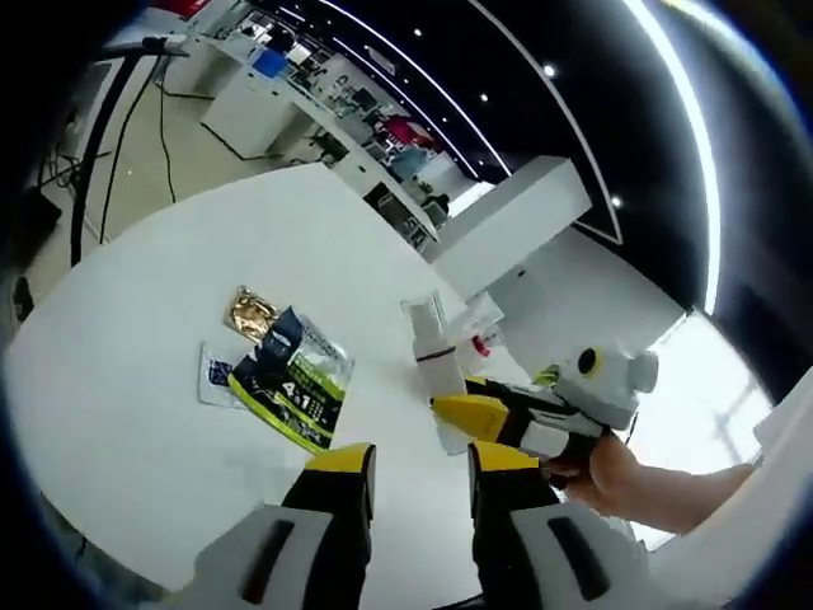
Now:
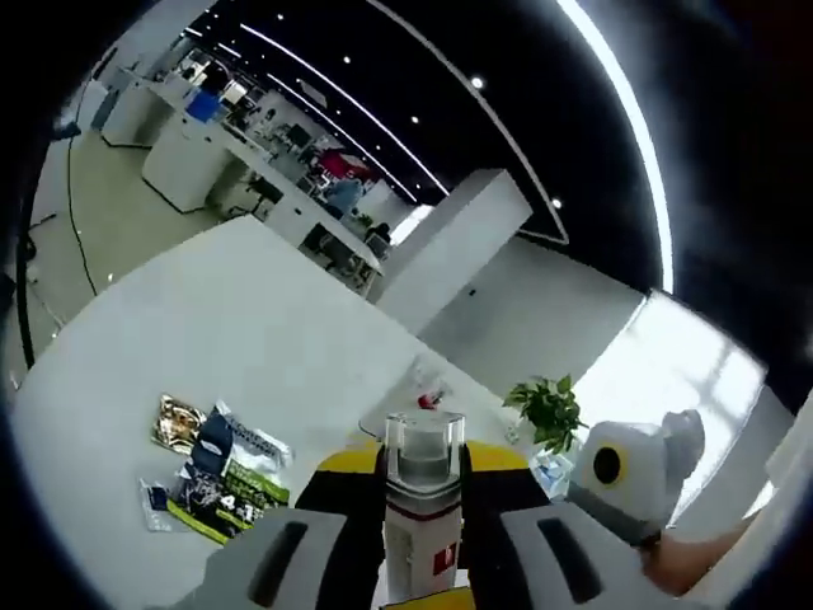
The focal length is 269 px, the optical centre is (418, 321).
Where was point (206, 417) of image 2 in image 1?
[279, 314]
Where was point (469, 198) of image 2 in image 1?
[530, 182]
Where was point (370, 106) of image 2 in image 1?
[439, 78]
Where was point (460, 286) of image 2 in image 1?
[511, 265]
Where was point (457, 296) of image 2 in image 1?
[507, 275]
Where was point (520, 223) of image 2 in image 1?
[577, 214]
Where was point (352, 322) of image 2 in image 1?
[410, 272]
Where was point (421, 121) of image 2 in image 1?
[489, 99]
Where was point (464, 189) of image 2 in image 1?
[526, 173]
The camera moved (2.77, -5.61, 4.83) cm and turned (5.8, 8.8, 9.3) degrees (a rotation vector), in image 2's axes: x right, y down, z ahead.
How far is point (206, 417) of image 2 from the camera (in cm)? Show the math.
Same point in image 1: (279, 314)
Lens distortion: too large to triangulate
Depth ~ 21.2 cm
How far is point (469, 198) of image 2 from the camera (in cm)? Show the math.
Same point in image 1: (530, 182)
Lens distortion: too large to triangulate
Depth ~ 270.6 cm
